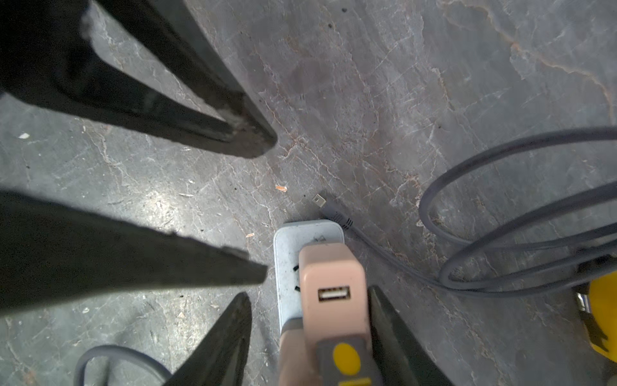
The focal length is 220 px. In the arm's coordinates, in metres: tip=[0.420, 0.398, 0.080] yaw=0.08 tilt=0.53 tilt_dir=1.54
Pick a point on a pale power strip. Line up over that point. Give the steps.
Pale power strip: pixel (290, 247)
Spot straight below the gripper: (305, 310)
Gap right in the image ~ -0.007 m
Gap up in the image ~ 0.020 m
Image right, in the arm's axes = (cos(yaw), sin(yaw)) = (cos(0.08), sin(0.08)) = (0.997, 0.080)
Image up, in the arm's axes = (-sin(yaw), cos(yaw)) = (-0.080, 0.997)
Move = gap right * image right + gap up * image up = -0.007 * (0.997, 0.080) + 0.020 * (-0.080, 0.997) = (-0.009, 0.019) m
New position = tip + move = (0.420, 0.398) + (-0.009, 0.019) = (0.411, 0.417) m
Distance to move = sqrt((-0.009)**2 + 0.019**2) = 0.021 m
Already lined up (within 0.02 m)? 0.021 >= 0.02, so no
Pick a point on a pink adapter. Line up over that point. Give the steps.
Pink adapter: pixel (330, 267)
Spot straight below the gripper: (305, 310)
Gap right in the image ~ 0.009 m
Gap up in the image ~ 0.019 m
Image right, in the arm's axes = (cos(yaw), sin(yaw)) = (cos(0.08), sin(0.08)) = (0.997, 0.080)
Image up, in the arm's axes = (-sin(yaw), cos(yaw)) = (-0.080, 0.997)
Move = gap right * image right + gap up * image up = 0.009 * (0.997, 0.080) + 0.019 * (-0.080, 0.997) = (0.007, 0.020) m
New position = tip + move = (0.420, 0.398) + (0.007, 0.020) = (0.427, 0.418) m
Distance to move = sqrt(0.007**2 + 0.020**2) = 0.021 m
Already lined up (within 0.02 m)? 0.021 >= 0.02, so no
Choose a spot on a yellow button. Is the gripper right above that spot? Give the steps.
Yellow button: pixel (347, 359)
Spot straight below the gripper: (305, 310)
Gap right in the image ~ 0.013 m
Gap up in the image ~ -0.007 m
Image right, in the arm's axes = (cos(yaw), sin(yaw)) = (cos(0.08), sin(0.08)) = (0.997, 0.080)
Image up, in the arm's axes = (-sin(yaw), cos(yaw)) = (-0.080, 0.997)
Move = gap right * image right + gap up * image up = 0.013 * (0.997, 0.080) + (-0.007) * (-0.080, 0.997) = (0.014, -0.006) m
New position = tip + move = (0.420, 0.398) + (0.014, -0.006) = (0.434, 0.392) m
Distance to move = sqrt(0.014**2 + (-0.006)**2) = 0.015 m
Lined up (within 0.02 m)? 0.015 < 0.02, so yes
